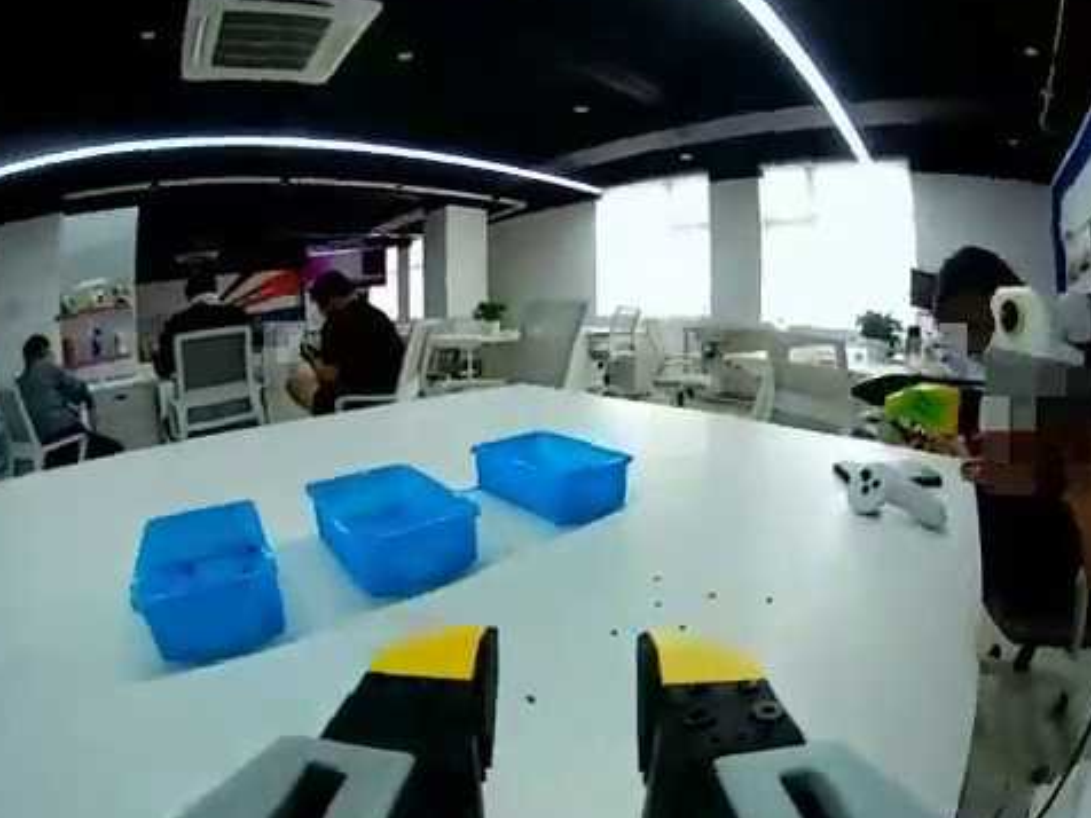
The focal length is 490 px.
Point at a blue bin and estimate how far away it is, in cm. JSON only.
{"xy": [560, 477], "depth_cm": 48.5}
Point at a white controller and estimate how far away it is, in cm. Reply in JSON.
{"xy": [872, 484], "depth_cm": 47.6}
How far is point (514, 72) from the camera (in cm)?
272.8
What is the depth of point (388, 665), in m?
0.086
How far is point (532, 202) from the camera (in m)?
5.523
